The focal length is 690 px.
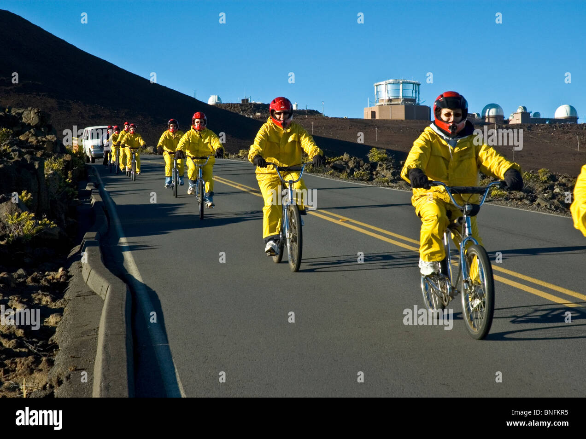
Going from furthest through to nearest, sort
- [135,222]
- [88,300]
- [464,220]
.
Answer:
[135,222] > [88,300] > [464,220]

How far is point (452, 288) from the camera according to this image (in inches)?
236

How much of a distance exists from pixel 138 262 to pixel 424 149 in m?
5.15

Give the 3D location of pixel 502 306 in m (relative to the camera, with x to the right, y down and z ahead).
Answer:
(2.08, 0.86, 6.89)

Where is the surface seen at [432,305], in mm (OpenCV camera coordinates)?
(1325, 819, 6568)

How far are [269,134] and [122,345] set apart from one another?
450 cm

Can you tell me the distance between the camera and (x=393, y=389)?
477 centimetres

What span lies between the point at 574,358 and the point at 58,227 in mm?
9183

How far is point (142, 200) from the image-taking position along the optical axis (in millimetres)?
18120

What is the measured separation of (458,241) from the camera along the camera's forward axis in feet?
20.2

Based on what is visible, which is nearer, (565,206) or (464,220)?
(464,220)

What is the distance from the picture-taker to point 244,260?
9.85m

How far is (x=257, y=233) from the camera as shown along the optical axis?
1231cm

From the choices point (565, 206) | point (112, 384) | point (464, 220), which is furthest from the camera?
point (565, 206)

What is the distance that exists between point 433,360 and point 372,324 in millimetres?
1104

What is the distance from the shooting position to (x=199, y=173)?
49.2ft

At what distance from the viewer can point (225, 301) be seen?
7460mm

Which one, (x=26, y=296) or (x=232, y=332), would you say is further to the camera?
(x=26, y=296)

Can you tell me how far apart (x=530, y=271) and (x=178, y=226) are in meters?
7.22

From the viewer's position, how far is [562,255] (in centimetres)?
964

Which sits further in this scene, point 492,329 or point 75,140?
point 75,140

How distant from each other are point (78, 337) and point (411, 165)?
3.23 meters

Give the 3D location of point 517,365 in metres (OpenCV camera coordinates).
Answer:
(1.68, 1.09, 5.18)
